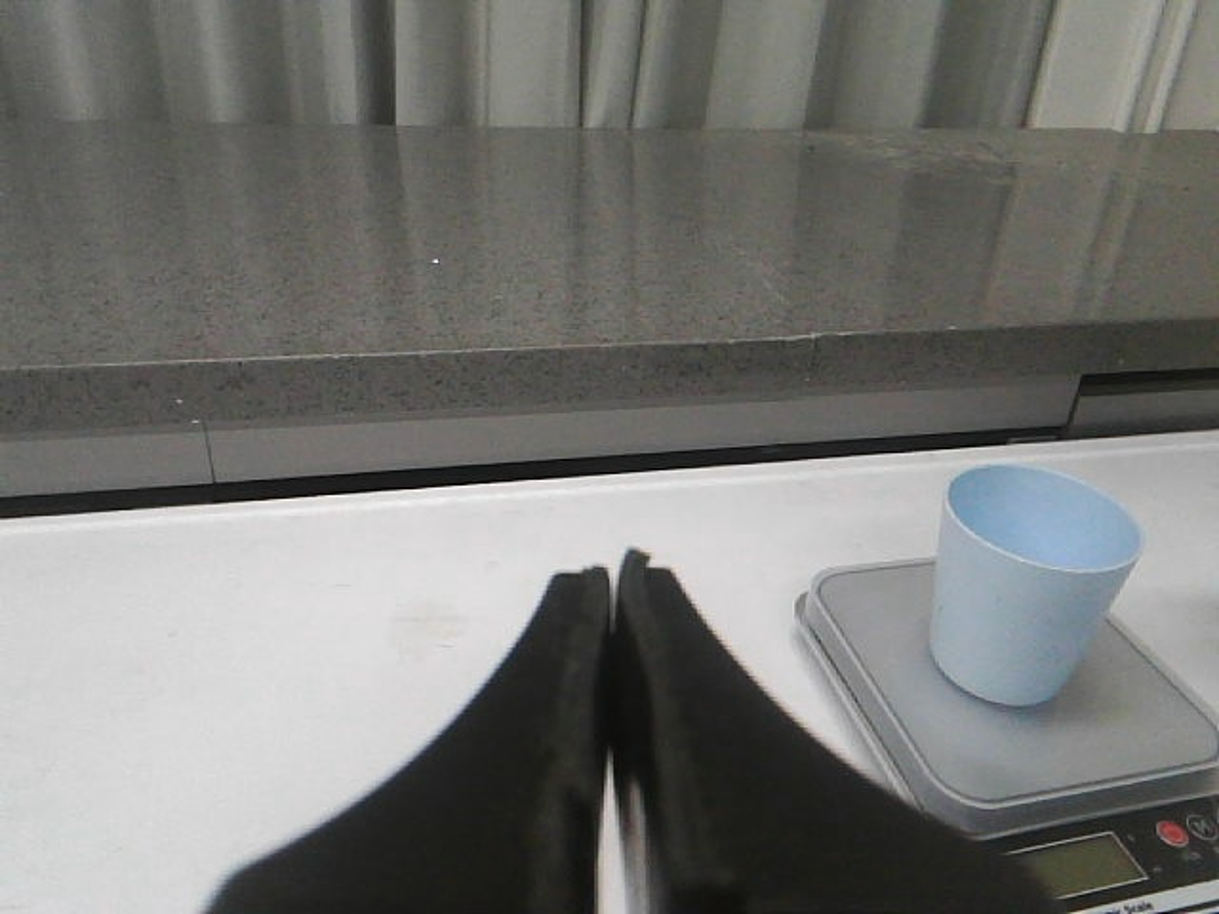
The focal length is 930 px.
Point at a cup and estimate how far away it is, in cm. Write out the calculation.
Position in the image: (1025, 604)
Edge pixels: (961, 685), (1066, 476)
Size in the image = sqrt((1066 - 961)**2 + (685 - 476)**2) = 234 px
Real size ~ 10.0 cm
Depth = focal length * real size / size in the image = 930 * 10.0 / 234 = 39.7 cm
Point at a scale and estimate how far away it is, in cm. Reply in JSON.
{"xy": [1090, 785], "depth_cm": 36.6}
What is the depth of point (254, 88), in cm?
104.4
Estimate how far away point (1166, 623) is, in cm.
50.8
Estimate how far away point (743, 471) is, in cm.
62.7
